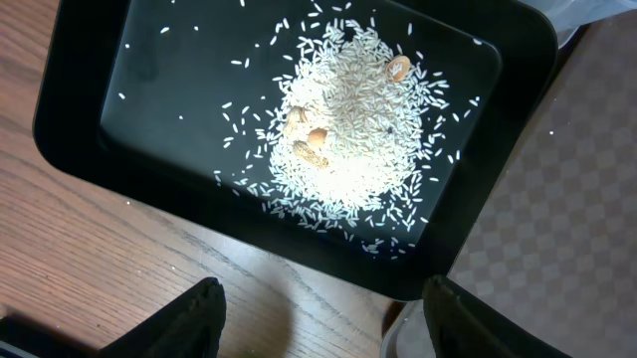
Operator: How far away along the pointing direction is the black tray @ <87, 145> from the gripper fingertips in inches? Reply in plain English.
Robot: The along-axis distance from the fingertips to the black tray @ <87, 145> works out to 5.5 inches.
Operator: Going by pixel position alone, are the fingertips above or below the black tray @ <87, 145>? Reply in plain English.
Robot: In the image, the fingertips are below the black tray @ <87, 145>.
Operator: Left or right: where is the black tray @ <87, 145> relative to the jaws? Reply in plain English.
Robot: To bring the tool in line with the black tray @ <87, 145>, nudge it left.
